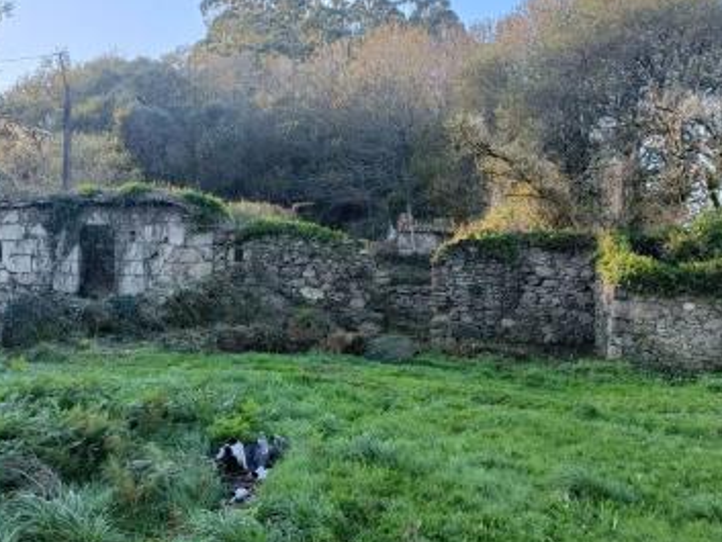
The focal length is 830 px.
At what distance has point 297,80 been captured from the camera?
31499 millimetres

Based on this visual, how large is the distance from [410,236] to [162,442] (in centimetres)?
1653

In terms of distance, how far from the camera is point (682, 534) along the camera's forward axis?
4543mm

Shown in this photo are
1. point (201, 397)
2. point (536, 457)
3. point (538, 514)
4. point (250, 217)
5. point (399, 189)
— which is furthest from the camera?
point (399, 189)

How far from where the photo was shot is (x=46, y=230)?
19273mm

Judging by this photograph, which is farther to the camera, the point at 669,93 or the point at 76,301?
the point at 669,93

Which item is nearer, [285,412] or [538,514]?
[538,514]

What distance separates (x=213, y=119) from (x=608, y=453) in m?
24.2

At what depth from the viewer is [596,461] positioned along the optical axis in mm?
6274

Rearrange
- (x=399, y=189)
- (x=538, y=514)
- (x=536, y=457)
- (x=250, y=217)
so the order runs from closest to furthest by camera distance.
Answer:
(x=538, y=514) < (x=536, y=457) < (x=250, y=217) < (x=399, y=189)

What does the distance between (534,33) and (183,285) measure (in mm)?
12815

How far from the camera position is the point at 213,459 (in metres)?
6.09

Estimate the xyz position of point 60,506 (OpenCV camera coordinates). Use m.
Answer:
(-1.62, 1.27, 4.51)

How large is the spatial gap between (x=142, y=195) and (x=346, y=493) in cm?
1468

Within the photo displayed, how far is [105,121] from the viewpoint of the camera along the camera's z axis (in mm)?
30253

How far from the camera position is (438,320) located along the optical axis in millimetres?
16267

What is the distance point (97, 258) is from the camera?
19.0 metres

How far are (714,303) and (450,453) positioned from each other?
893 cm

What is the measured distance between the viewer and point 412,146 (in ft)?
88.1

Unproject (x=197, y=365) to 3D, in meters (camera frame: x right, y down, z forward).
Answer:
(-2.27, 1.30, 11.57)

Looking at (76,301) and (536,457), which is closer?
(536,457)

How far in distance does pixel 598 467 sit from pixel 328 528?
2.37 meters

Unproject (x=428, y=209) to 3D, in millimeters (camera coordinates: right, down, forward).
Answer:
(2138, -1941, 26106)
